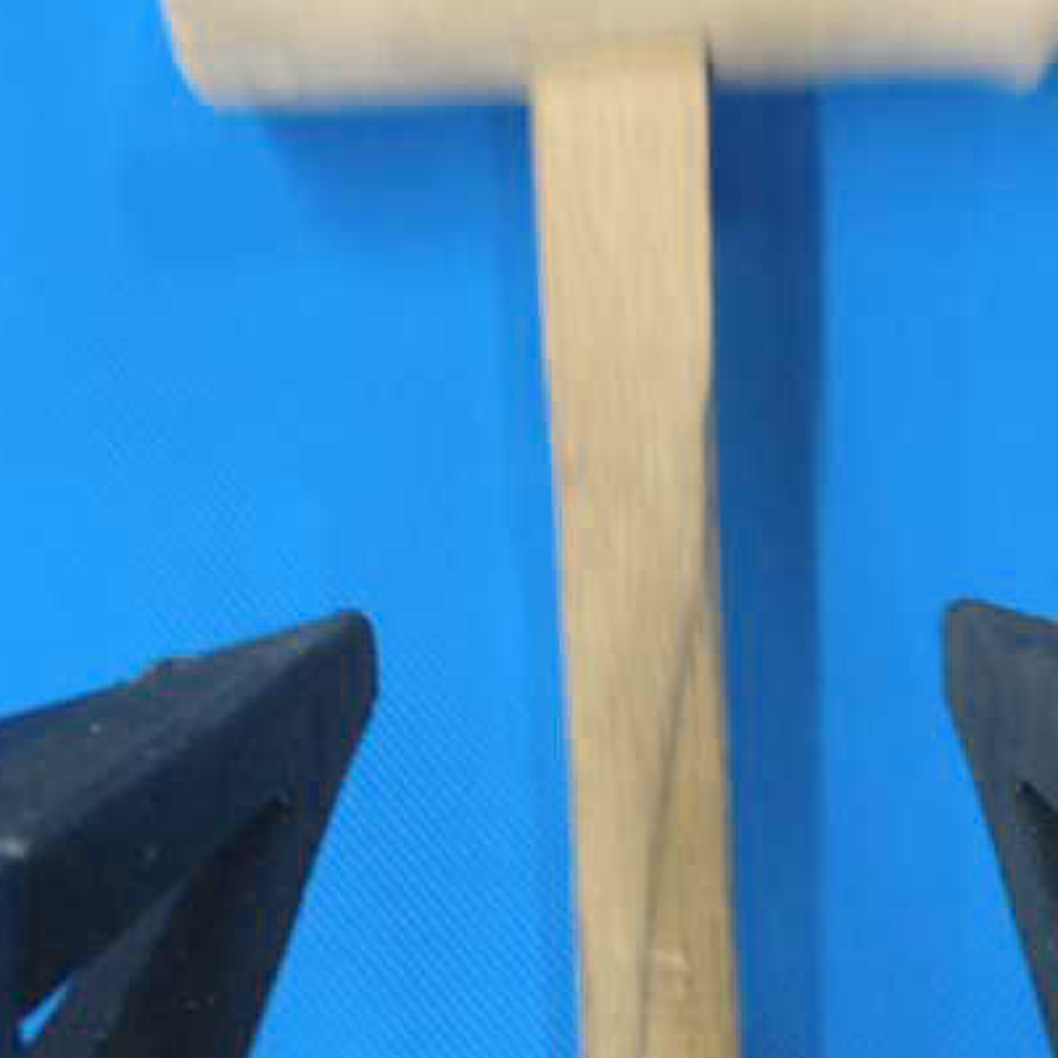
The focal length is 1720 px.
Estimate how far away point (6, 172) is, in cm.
25.2
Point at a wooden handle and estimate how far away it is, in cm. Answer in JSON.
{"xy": [616, 112], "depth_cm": 22.6}
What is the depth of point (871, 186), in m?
0.246
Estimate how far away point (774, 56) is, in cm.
23.1
